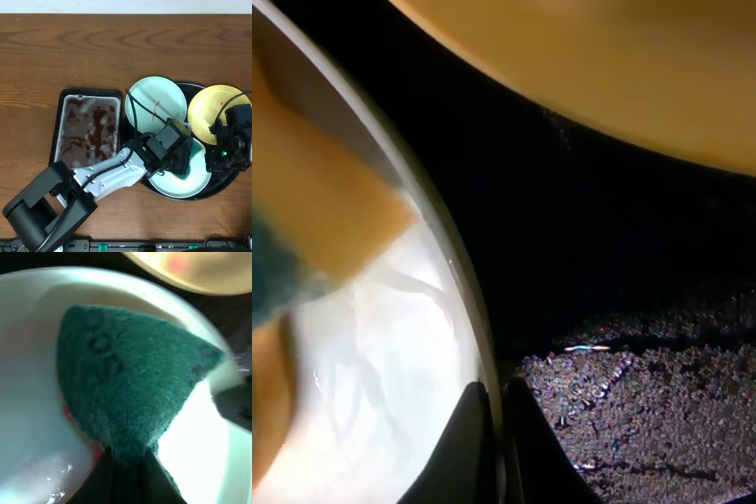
**Test item: indicate whether the large round black tray at [713, 406] is located left or right of the gripper.**
right

**Tell me how far into the scene the large round black tray at [713, 406] sits, measured from the camera. (Unit: m) Digits only.**
0.097

